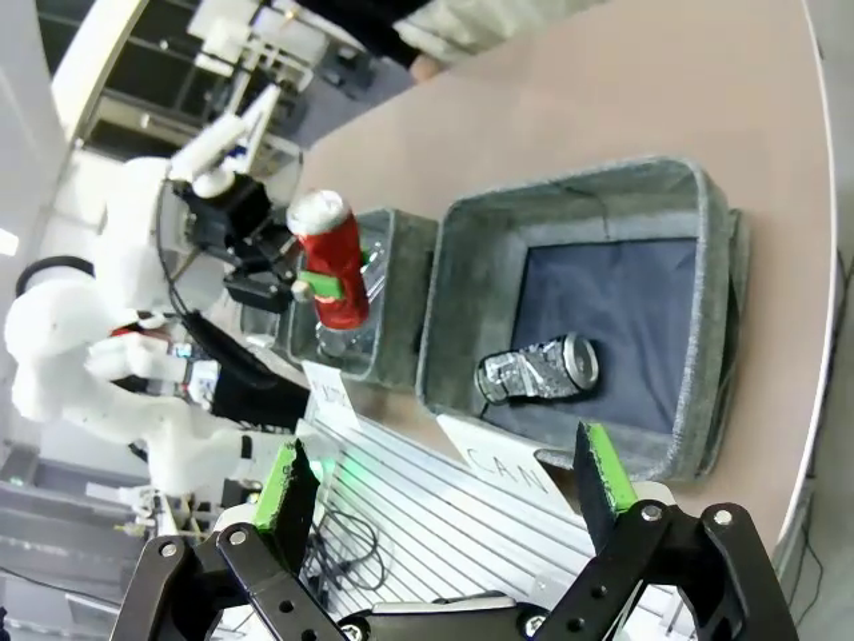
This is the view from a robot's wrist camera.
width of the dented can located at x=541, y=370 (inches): 1.9
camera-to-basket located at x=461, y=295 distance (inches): 20.2
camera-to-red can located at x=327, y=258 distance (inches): 15.5
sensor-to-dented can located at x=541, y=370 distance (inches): 16.6
